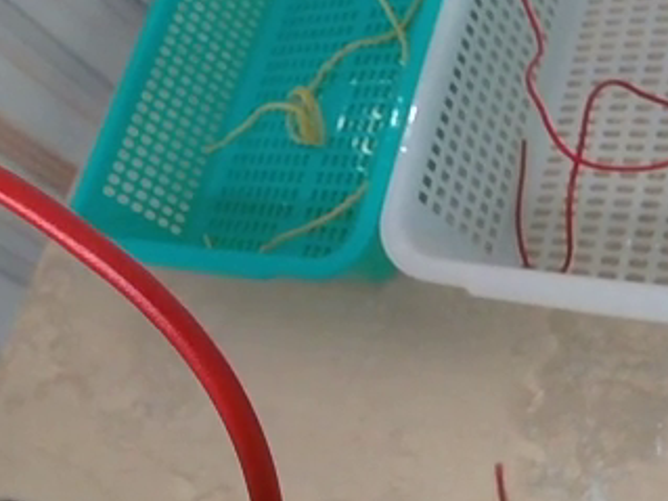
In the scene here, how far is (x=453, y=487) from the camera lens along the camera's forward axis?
1.629ft

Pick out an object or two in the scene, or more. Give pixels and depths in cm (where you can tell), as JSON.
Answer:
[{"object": "thin red cable", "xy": [93, 256]}, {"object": "white perforated plastic basket", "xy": [612, 284], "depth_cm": 39.1}]

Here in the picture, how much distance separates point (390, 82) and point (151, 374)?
29.4 centimetres

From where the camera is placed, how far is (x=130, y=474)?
61.4 centimetres

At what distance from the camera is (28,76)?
81.5cm

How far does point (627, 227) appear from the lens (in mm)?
506

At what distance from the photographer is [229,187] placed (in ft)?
2.23

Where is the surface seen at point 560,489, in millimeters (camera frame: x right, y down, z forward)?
(125, 133, 468)

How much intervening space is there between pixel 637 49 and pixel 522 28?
75 millimetres

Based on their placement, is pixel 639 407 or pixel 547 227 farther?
pixel 547 227

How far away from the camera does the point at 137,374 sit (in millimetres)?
652

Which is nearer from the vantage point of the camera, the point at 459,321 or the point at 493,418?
the point at 493,418

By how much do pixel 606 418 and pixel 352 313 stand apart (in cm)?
18.2

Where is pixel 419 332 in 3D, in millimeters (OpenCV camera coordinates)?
(56, 54, 549)

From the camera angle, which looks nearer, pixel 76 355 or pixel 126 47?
pixel 76 355

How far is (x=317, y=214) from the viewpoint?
625 millimetres

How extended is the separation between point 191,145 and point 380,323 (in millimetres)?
234

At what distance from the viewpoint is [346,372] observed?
56.3 cm
